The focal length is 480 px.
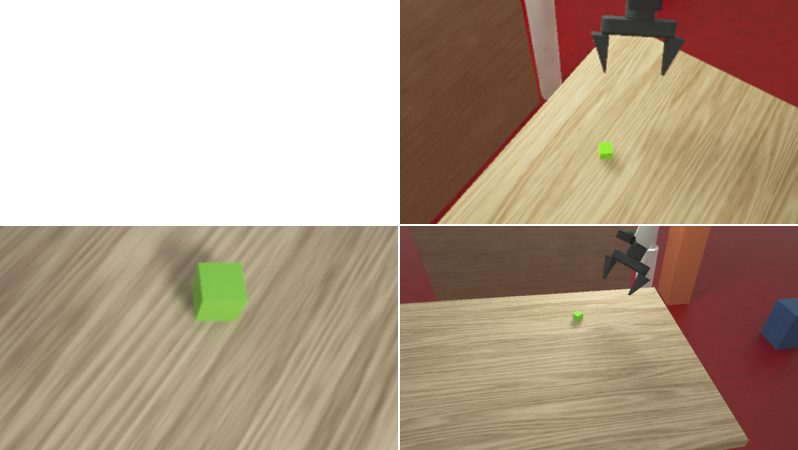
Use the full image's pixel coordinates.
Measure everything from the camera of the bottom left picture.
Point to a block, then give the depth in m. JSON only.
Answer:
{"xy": [218, 291], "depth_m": 0.257}

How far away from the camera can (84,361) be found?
25.4 cm

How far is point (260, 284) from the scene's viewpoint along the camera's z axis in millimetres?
292

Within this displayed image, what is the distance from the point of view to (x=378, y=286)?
1.004ft

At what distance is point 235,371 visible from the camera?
0.267m

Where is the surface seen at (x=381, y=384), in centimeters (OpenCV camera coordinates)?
(9.8, 2.4, 27.9)

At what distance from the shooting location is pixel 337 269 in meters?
0.306

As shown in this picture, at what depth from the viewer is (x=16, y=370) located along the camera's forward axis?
245mm

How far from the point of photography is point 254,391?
0.264 m

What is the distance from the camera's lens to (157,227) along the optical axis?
297 millimetres
